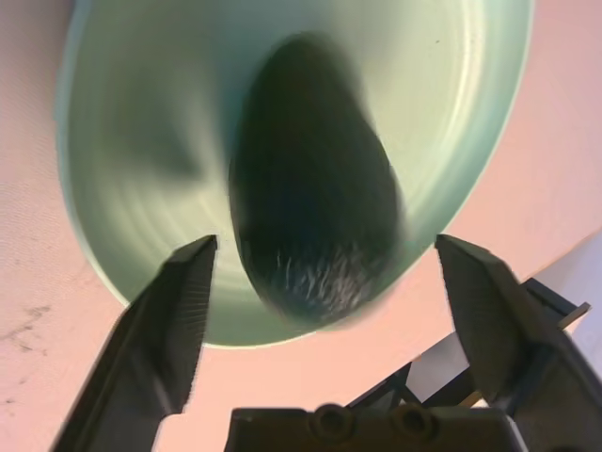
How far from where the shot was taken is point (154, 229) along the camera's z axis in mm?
148

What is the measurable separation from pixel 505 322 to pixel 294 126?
7.9cm

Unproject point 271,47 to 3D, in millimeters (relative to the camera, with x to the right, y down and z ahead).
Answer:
(-9, -62, 128)

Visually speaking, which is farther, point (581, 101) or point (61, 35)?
point (581, 101)

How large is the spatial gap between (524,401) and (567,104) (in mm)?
248

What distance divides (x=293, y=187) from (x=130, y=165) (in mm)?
61

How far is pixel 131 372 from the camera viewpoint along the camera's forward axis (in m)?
0.073

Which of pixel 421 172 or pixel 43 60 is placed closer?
pixel 43 60

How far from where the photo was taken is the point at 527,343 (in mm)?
77

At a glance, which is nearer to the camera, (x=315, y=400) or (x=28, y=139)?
(x=28, y=139)

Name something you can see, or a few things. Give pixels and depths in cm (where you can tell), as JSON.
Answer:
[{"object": "mint green round plastic plate", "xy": [451, 122], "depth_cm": 19.7}, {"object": "dark green oval toy avocado", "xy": [314, 202]}]

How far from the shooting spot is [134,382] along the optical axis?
7.3 centimetres

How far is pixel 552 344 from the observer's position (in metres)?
0.074

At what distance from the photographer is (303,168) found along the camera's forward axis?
114 millimetres

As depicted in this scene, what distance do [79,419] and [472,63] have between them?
201 millimetres

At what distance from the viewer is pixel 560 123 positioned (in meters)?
0.260

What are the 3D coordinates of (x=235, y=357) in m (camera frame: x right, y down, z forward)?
(-0.038, 0.084, 0.235)

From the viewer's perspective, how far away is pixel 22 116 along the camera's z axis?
4.28 inches
